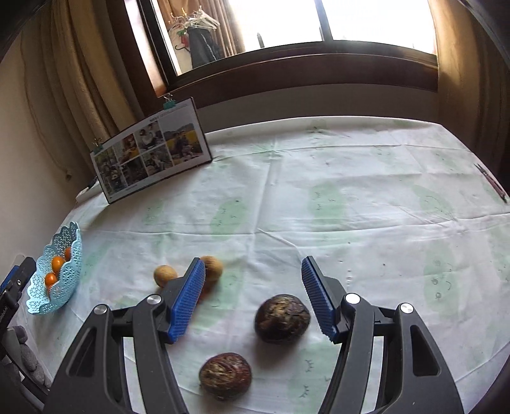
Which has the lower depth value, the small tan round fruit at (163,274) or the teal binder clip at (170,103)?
The small tan round fruit

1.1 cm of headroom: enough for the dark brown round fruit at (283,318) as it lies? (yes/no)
No

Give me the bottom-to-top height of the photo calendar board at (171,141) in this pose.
12.0 cm

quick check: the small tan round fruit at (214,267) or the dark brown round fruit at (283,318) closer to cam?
The dark brown round fruit

